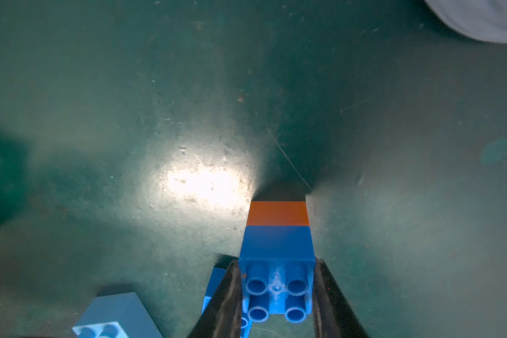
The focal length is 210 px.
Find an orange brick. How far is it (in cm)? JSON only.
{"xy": [269, 213], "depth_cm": 11.0}
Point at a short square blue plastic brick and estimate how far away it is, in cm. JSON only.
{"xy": [115, 320], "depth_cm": 13.5}
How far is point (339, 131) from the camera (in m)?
0.105
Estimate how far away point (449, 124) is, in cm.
10.2
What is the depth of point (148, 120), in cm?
10.6
